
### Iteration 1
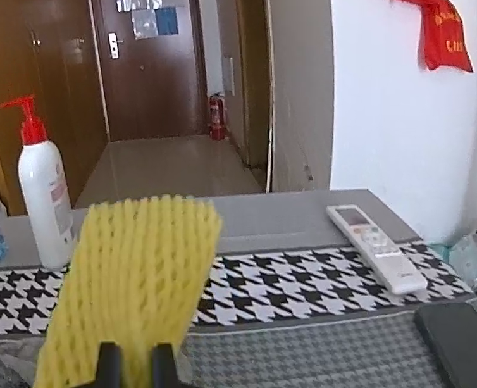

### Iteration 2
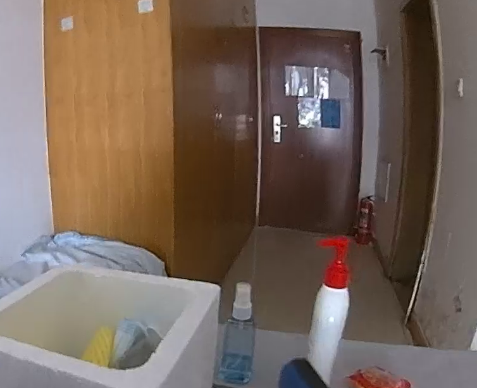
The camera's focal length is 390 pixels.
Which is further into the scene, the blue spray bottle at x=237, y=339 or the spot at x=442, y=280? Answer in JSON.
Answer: {"result": "spot at x=442, y=280"}
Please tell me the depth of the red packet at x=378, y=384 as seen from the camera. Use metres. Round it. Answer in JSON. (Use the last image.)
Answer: {"result_m": 0.4}
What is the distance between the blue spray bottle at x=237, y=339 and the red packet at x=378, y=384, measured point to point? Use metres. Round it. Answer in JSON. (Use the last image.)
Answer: {"result_m": 0.2}
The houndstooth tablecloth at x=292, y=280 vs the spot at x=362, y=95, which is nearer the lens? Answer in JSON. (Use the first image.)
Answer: {"result": "houndstooth tablecloth at x=292, y=280"}
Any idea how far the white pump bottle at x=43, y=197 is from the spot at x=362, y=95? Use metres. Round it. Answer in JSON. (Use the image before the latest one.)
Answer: {"result_m": 1.2}
